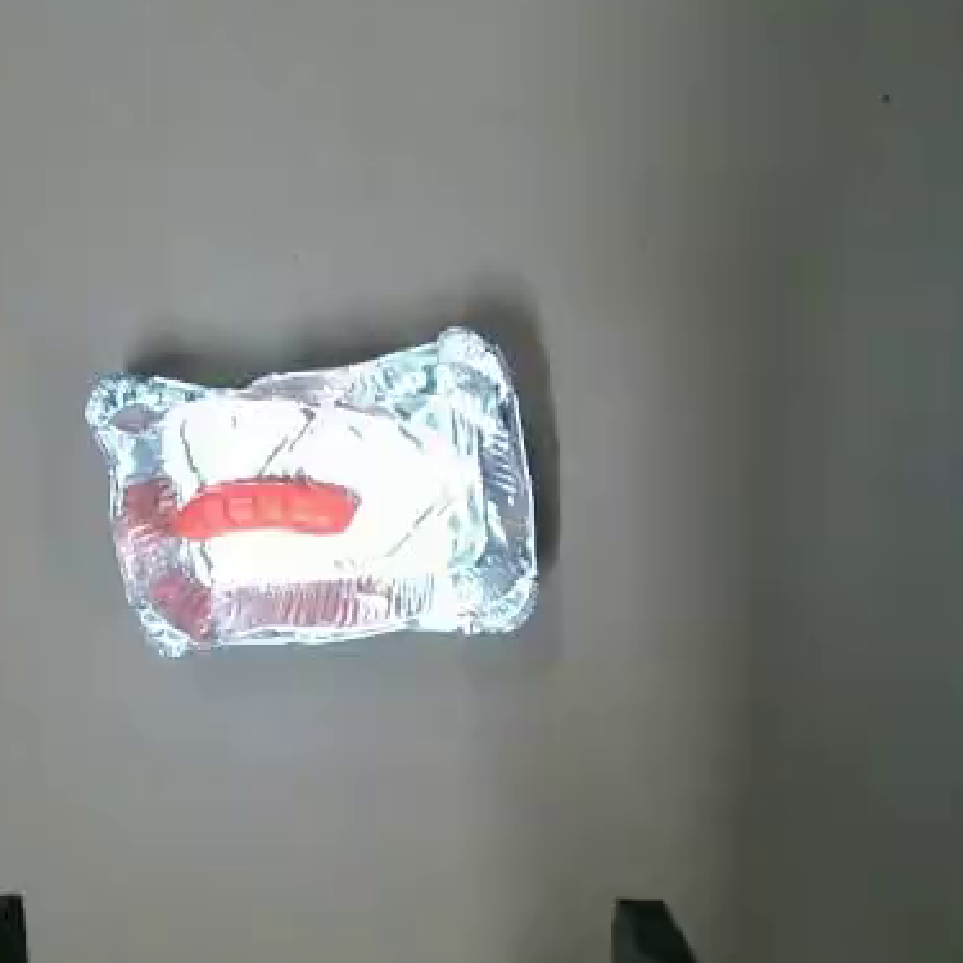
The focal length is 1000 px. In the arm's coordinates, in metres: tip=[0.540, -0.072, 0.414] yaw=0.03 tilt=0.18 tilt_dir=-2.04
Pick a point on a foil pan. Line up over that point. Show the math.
Foil pan: at (491, 599)
Going straight down, the gripper lands at: (440, 479)
Offset right in the image: about 0.029 m
Offset up in the image: about -0.059 m
Image right, in the arm's axes = (cos(yaw), sin(yaw)) = (cos(0.03), sin(0.03)) = (1.000, 0.030)
Image up, in the arm's axes = (-sin(yaw), cos(yaw)) = (-0.030, 1.000)
Move = offset right * image right + offset up * image up = 0.029 * (1.000, 0.030) + (-0.059) * (-0.030, 1.000) = (0.031, -0.058) m
Goal = tip + move = (0.540, -0.072) + (0.031, -0.058) = (0.571, -0.130) m
Length of the move = sqrt(0.031^2 + (-0.058)^2) = 0.066 m
Lined up already (within 0.02 m)? 0.066 >= 0.02, so no
